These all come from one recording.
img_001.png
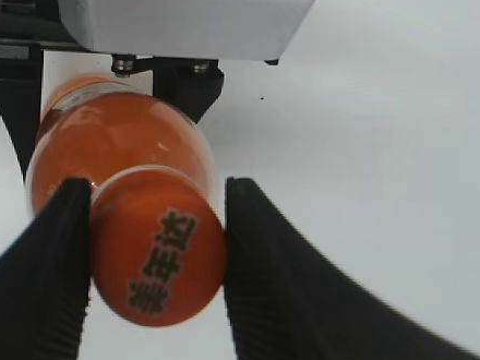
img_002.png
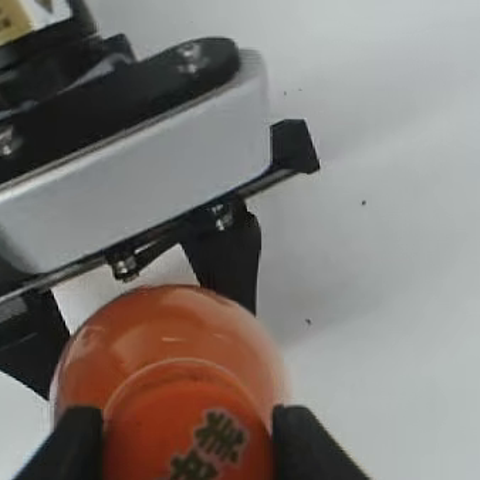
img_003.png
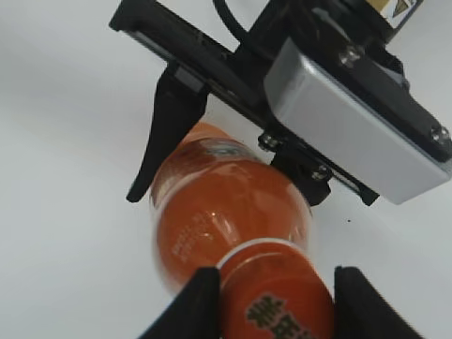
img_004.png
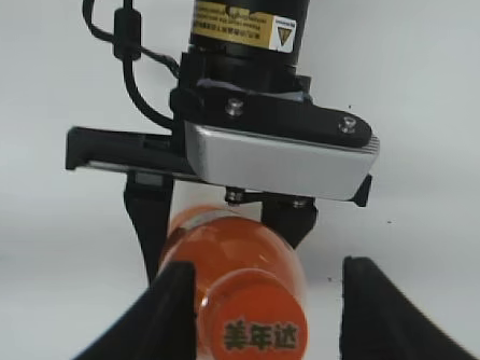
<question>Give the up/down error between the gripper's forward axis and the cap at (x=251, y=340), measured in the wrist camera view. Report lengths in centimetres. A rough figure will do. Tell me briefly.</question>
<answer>A correction of 3 centimetres down.</answer>
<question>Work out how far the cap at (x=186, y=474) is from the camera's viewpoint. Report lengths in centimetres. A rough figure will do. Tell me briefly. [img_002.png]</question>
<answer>Depth: 11 centimetres.</answer>
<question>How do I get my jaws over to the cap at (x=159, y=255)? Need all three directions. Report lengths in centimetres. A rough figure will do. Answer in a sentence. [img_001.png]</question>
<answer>Move the gripper 0 centimetres left, 0 centimetres down and 1 centimetre back.</answer>
